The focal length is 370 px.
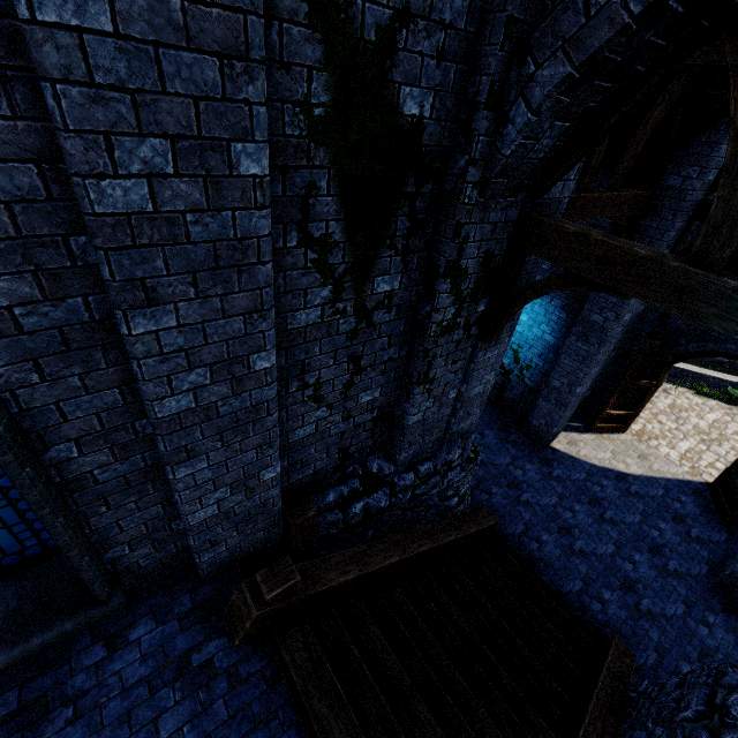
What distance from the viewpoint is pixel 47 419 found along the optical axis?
2623mm

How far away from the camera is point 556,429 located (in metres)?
10.6

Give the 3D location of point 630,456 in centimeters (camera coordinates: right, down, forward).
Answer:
(795, 265, 1123)

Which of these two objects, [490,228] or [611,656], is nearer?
[490,228]

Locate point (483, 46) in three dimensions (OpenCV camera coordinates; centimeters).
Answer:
(91, -255, 292)

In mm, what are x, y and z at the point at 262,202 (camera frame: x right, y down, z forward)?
(-692, -1081, 2395)

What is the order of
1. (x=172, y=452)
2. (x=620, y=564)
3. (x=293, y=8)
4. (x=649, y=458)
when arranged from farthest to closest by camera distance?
1. (x=649, y=458)
2. (x=620, y=564)
3. (x=172, y=452)
4. (x=293, y=8)

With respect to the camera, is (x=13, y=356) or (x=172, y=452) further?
(x=172, y=452)

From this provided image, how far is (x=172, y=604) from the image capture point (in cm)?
413

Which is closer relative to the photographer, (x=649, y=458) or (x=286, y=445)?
(x=286, y=445)

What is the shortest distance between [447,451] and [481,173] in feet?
14.4

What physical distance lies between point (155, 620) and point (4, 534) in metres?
1.70

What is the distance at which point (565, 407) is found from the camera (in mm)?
10016

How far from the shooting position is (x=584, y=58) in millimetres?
2561

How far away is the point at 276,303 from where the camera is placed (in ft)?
10.5

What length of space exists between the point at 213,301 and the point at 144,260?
490 millimetres

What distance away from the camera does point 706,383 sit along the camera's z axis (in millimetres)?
16234

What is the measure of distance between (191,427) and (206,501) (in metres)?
1.02

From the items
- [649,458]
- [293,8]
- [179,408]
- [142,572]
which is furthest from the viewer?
[649,458]

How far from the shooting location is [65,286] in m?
2.26

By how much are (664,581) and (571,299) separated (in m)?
6.75

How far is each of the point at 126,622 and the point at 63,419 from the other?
2.70m

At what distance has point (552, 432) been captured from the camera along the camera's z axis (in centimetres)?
1057
